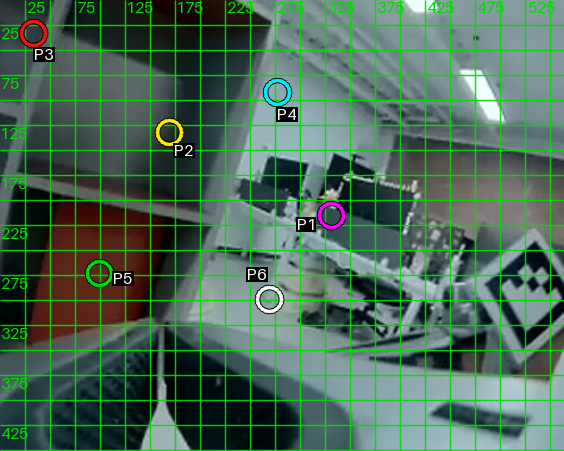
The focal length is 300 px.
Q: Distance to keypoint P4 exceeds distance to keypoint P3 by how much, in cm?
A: Around 339 centimeters
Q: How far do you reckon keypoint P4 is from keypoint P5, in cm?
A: Around 368 centimeters
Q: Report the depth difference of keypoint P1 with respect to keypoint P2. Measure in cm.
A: Around 221 centimeters
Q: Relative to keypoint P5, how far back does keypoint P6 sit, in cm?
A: Around 266 centimeters
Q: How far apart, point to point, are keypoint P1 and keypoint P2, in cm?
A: Around 229 centimeters
